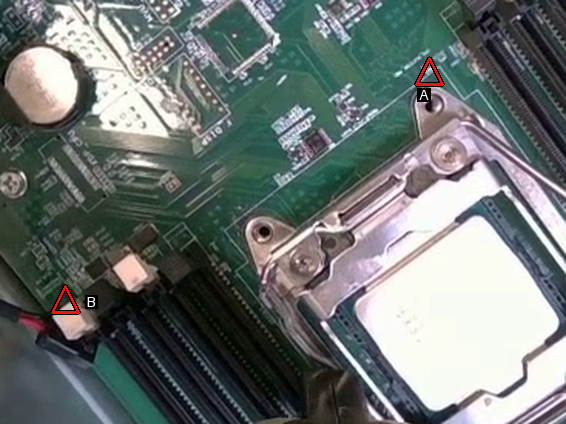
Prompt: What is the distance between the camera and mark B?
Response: That's 169 mm.

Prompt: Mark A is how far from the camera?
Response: Depth: 157 mm.

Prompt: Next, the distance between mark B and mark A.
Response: I'd say 116 mm.

